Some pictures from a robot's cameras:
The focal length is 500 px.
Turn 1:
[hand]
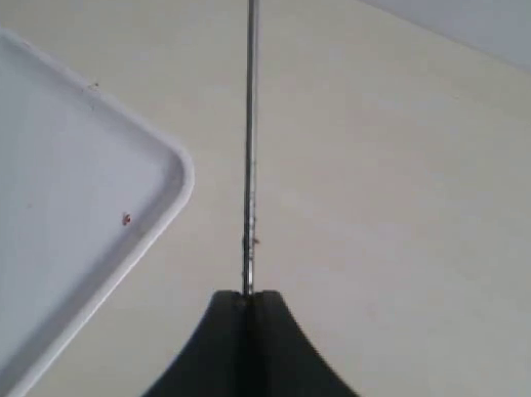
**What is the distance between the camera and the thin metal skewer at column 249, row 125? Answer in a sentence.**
From the lens, the thin metal skewer at column 249, row 125 is about 31.8 cm away.

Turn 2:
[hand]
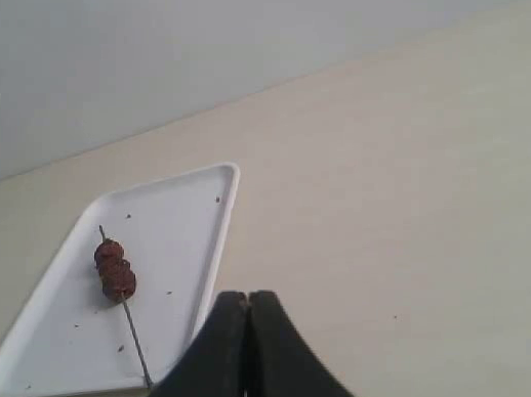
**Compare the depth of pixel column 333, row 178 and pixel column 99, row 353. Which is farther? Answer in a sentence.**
Of pixel column 333, row 178 and pixel column 99, row 353, the one with the larger depth is pixel column 333, row 178.

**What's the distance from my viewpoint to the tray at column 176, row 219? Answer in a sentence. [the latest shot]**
The distance from the camera to the tray at column 176, row 219 is 49.6 cm.

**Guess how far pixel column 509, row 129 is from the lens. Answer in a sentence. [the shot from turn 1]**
Pixel column 509, row 129 appears at a camera distance of 33.3 cm.

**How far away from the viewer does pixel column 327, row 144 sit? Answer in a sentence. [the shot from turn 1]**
The depth at pixel column 327, row 144 is 31.8 cm.

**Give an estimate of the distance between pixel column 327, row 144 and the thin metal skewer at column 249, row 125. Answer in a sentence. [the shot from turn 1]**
Measured point to point, pixel column 327, row 144 and the thin metal skewer at column 249, row 125 are 5.0 cm apart.

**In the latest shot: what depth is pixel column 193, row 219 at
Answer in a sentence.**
The range from the camera to pixel column 193, row 219 is 48.6 cm.

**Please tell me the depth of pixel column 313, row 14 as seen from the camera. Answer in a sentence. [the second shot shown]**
From the lens, pixel column 313, row 14 is about 59.7 cm away.

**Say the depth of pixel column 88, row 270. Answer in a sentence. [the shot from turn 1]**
Seen from the camera, pixel column 88, row 270 lies at a depth of 27.4 cm.

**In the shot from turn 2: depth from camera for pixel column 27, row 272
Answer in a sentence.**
Relative to the camera, pixel column 27, row 272 sits at a depth of 52.0 cm.

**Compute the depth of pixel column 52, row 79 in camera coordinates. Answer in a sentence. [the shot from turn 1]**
The distance from the camera to pixel column 52, row 79 is 31.6 cm.

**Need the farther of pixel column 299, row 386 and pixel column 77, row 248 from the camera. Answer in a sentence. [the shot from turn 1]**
Of pixel column 299, row 386 and pixel column 77, row 248, the one farther from the camera is pixel column 77, row 248.

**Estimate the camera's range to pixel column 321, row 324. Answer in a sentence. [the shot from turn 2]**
The distance between the lens and pixel column 321, row 324 is 33.7 cm.

